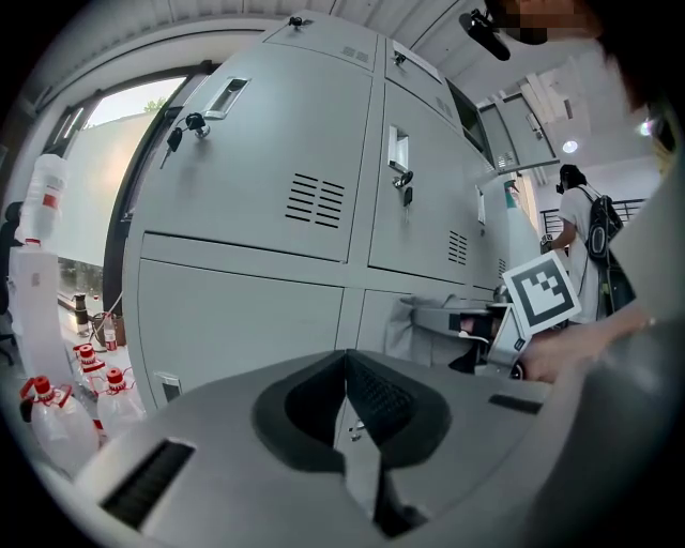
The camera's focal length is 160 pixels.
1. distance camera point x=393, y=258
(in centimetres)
About 22.9 centimetres
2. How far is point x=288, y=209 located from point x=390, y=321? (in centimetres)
About 20.5 centimetres
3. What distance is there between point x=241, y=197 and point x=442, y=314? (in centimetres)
About 27.2 centimetres
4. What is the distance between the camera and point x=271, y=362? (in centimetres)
About 17.0 centimetres
